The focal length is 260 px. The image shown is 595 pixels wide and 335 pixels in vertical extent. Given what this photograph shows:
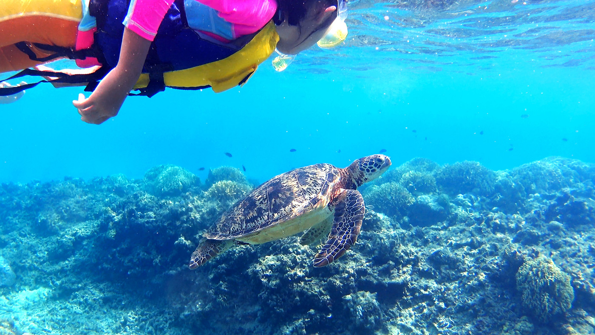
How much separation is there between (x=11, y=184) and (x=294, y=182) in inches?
884

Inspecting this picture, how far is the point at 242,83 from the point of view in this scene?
226 centimetres

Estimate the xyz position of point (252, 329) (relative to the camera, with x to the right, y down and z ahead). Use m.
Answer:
(-0.87, 3.10, 4.96)

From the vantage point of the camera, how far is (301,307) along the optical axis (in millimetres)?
4906

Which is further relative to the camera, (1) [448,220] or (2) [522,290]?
(1) [448,220]

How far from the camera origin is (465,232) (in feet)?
28.0

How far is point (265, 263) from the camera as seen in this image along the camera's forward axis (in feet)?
17.3

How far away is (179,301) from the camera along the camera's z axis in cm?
616

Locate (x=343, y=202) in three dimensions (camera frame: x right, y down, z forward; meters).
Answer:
(0.89, 0.68, 5.00)

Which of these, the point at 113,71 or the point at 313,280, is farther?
the point at 313,280

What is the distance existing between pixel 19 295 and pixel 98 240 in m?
2.47

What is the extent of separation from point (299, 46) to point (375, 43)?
66.5ft

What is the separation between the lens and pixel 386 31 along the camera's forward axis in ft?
54.6

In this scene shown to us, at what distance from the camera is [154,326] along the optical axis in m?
5.91

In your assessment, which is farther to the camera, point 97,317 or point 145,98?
point 145,98

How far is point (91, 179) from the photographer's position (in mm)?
18562

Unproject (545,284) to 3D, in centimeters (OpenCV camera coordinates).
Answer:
(522, 245, 545)

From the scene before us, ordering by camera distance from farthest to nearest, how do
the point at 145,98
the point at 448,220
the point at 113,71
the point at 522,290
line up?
1. the point at 145,98
2. the point at 448,220
3. the point at 522,290
4. the point at 113,71

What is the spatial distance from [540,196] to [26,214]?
2417 cm

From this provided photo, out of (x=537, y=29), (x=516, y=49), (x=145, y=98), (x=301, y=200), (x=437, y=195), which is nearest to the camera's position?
(x=301, y=200)

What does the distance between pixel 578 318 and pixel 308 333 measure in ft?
18.6

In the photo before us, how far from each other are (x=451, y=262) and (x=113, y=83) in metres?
7.98

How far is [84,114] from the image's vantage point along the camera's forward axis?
5.02 feet
